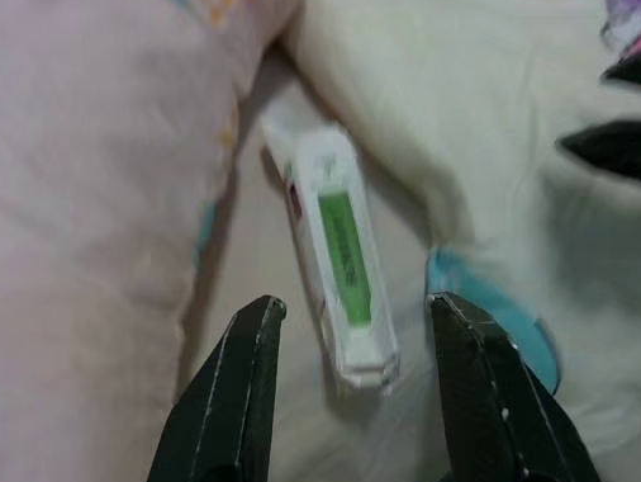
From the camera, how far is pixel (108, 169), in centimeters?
18.4 cm
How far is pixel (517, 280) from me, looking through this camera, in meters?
0.229 m
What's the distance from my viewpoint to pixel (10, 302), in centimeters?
14.9 cm
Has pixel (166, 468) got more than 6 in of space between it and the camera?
Nope
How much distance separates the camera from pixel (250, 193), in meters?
0.297 m
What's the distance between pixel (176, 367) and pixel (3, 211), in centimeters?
7.7 cm
